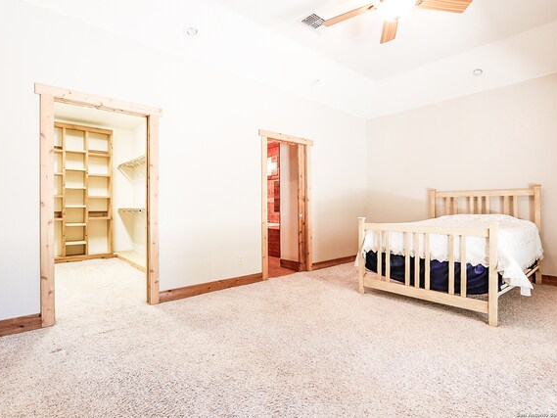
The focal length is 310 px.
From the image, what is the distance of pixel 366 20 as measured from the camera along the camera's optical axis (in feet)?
10.8

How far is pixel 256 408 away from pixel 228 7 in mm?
3431

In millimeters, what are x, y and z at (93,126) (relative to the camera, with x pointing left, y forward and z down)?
(3708, 6215, -1649)

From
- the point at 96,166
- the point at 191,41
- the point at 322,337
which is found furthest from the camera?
the point at 96,166

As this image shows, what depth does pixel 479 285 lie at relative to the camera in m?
2.58

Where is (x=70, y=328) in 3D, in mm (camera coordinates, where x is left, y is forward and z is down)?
(1705, 2553, 983)

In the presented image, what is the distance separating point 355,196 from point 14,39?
4.74m

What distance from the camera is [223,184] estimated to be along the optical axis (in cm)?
372

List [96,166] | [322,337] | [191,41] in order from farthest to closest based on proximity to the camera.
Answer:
1. [96,166]
2. [191,41]
3. [322,337]

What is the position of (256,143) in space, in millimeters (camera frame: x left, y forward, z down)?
(283, 4055, -870)

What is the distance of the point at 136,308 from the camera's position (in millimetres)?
3023

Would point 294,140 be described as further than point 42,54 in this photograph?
Yes

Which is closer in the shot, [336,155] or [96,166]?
[336,155]

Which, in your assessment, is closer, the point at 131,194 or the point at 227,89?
the point at 227,89

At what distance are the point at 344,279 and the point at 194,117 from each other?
2.76m

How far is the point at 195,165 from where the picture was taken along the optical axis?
3.48 meters

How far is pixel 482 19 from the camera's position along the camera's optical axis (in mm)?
3234

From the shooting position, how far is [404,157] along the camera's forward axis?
17.0 ft

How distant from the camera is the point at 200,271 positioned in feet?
11.5

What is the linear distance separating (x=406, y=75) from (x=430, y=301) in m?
3.39

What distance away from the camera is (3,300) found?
243cm

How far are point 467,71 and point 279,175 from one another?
3130 mm

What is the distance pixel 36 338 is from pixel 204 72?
9.79ft
